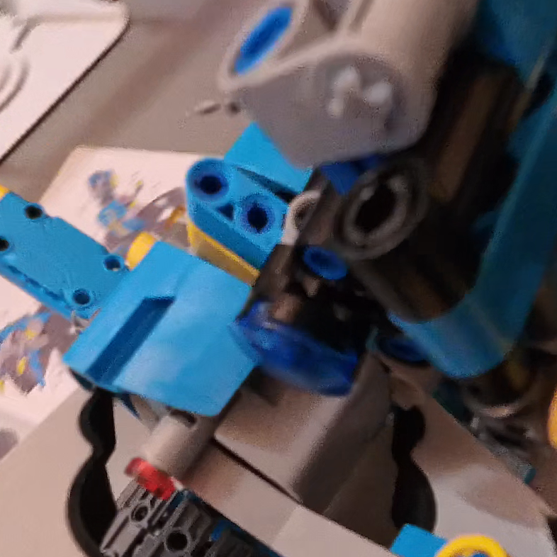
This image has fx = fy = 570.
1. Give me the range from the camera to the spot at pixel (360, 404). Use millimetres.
98 mm.
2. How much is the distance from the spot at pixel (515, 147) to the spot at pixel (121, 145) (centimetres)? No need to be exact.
36 cm.
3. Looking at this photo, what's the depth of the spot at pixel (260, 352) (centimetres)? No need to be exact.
8 cm.
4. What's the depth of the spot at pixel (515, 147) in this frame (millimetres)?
75 mm.
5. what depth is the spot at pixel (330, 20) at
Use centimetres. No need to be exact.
7 cm.
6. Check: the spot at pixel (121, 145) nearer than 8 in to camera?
No.
